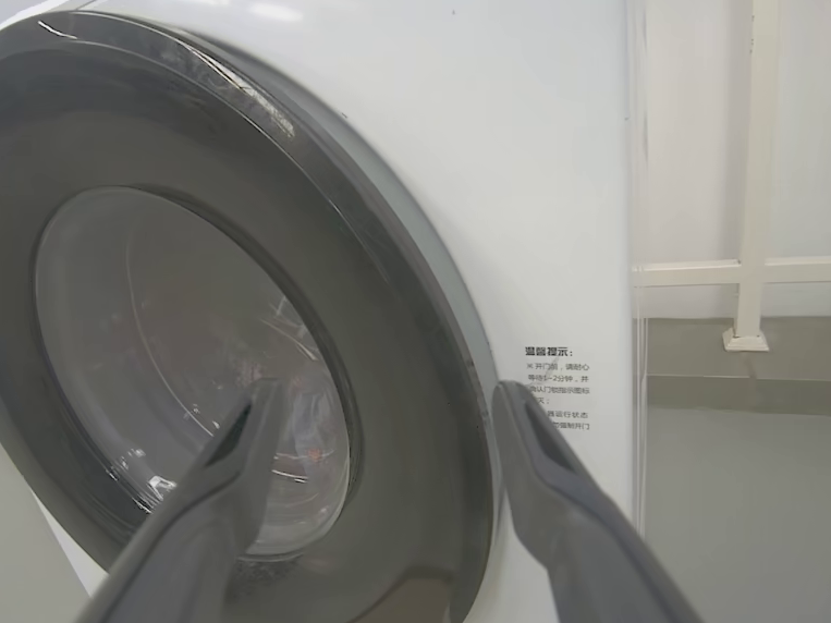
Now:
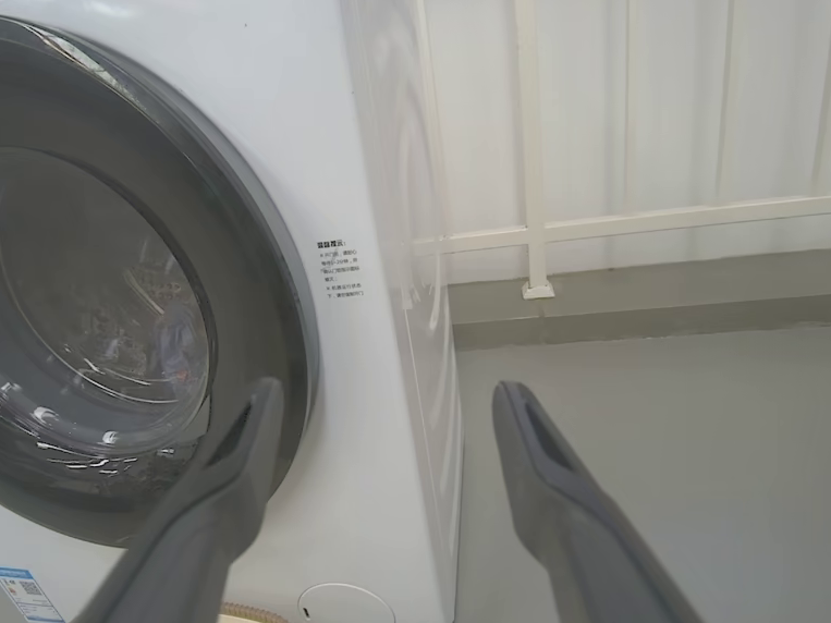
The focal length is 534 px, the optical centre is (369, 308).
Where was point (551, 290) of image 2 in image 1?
[764, 342]
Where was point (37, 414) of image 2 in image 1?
[153, 484]
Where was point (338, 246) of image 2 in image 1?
[558, 356]
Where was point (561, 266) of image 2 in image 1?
[774, 308]
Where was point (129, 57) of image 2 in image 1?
[273, 67]
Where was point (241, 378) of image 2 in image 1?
[394, 517]
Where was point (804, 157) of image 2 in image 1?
out of view
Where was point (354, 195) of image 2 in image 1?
[599, 282]
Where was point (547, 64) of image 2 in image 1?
[784, 58]
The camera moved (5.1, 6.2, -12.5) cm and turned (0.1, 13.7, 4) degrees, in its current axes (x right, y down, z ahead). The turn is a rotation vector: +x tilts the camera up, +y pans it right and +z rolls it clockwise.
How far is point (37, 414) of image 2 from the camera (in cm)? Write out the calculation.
In image 1: (153, 484)
Lens distortion: small
With the camera's turn undone = (153, 484) rotated by (-0.1, -13.7, -4) degrees = (1, 531)
Disparity in y = 531 − 414 = 117 px
Pixels from centre = 531 − 308 = 223 px
Depth = (focal length × move down − pixels from centre × move ahead) / disparity = (534 × 6.2 − 223 × (-12.5)) / 117 = (3310.8 − (-2787.5)) / 117 = 6098.3 / 117 = 52.1 cm
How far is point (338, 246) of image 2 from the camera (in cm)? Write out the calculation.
In image 1: (558, 356)
Lens distortion: small
With the camera's turn undone = (558, 356) rotated by (-0.1, -13.7, -4) degrees = (426, 346)
Disparity in y = 346 − 246 = 100 px
Pixels from centre = 346 − 308 = 38 px
Depth = (focal length × move down − pixels from centre × move ahead) / disparity = (534 × 6.2 − 38 × (-12.5)) / 100 = (3310.8 − (-475)) / 100 = 3785.8 / 100 = 37.9 cm
